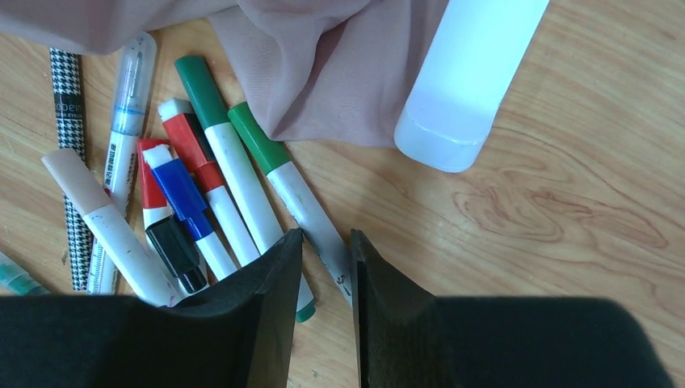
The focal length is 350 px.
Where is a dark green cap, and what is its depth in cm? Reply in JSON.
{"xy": [267, 149], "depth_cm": 14.3}
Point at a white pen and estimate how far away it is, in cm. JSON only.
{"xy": [136, 56], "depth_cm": 14.7}
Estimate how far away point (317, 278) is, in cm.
15.9
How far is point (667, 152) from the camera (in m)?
0.128
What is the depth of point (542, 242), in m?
0.141
